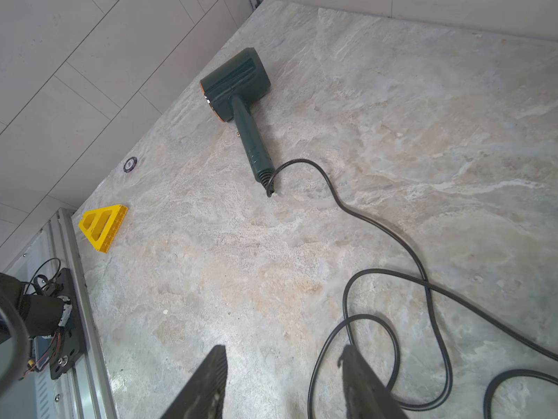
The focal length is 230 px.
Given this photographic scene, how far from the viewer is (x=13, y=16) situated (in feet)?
1.507

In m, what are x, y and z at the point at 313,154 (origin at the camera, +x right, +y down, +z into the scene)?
(0.053, -0.077, 0.365)

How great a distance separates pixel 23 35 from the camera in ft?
1.564

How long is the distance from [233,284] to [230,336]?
63 mm

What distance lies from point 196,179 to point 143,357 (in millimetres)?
285

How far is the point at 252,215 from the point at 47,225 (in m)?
0.633

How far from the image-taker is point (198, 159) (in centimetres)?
48.3

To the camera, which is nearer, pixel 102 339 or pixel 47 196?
pixel 102 339

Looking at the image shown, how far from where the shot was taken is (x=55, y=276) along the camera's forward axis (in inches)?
19.93

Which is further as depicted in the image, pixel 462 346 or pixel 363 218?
pixel 363 218

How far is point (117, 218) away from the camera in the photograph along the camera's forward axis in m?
0.499

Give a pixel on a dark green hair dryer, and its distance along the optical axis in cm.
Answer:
(237, 83), 42.7 cm

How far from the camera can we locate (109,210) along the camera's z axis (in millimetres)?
516

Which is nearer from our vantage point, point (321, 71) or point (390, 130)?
point (390, 130)

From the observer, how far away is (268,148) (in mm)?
412

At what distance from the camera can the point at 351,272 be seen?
272mm

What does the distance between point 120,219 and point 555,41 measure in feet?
2.395

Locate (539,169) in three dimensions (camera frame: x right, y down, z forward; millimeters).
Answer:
(267, -38, 238)
